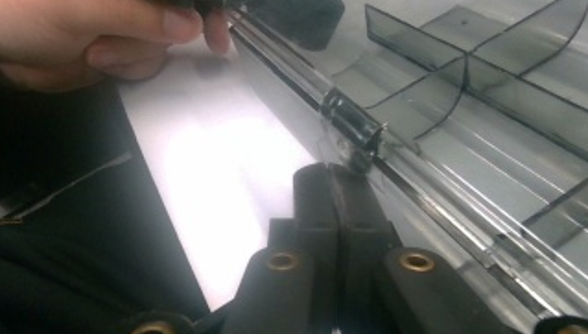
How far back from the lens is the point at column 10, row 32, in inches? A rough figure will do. 8
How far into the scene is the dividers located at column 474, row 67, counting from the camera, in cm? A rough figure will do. 15
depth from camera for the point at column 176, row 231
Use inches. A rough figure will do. 6
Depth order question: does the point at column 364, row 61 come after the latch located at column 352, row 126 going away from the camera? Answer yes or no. yes
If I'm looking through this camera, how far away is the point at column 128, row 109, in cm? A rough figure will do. 23
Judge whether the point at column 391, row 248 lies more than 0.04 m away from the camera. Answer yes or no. yes
